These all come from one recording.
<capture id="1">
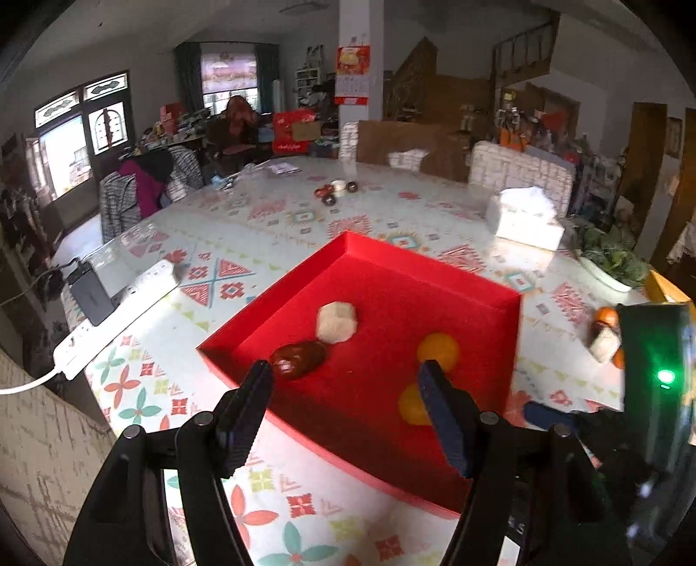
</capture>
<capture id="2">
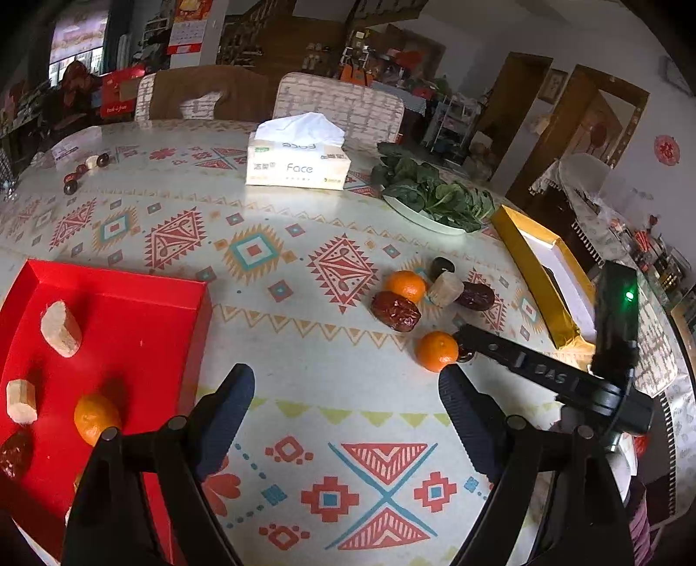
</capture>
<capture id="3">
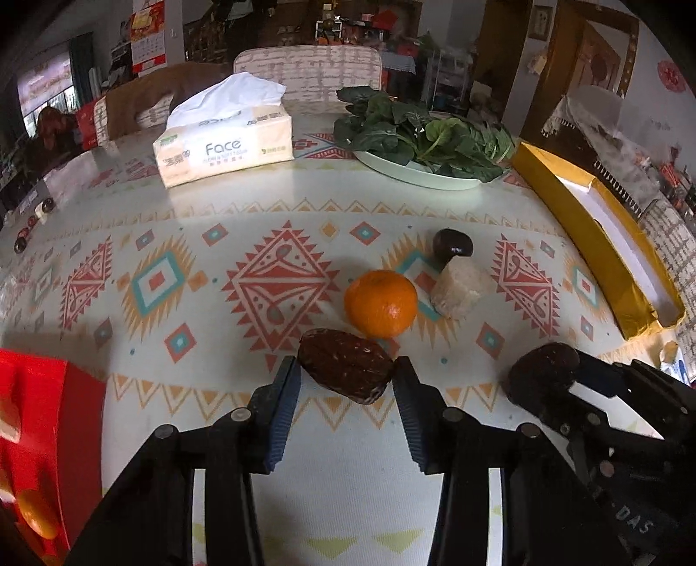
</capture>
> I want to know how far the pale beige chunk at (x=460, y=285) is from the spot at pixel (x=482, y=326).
About 4.2 cm.
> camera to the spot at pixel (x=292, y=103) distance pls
About 40.5 cm.
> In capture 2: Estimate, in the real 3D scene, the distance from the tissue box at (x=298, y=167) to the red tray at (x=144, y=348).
About 27.6 cm.
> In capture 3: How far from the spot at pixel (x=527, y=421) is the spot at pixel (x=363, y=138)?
About 26.0 cm.
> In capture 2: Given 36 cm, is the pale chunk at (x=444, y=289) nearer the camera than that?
Yes.
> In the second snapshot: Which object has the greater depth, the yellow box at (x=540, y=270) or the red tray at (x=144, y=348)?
The yellow box.
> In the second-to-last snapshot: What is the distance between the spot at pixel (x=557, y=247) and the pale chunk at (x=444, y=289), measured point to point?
About 50.1 cm.
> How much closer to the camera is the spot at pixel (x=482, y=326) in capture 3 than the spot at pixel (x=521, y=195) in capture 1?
24.7 cm.
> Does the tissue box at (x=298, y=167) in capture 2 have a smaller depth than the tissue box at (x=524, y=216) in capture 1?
Yes.
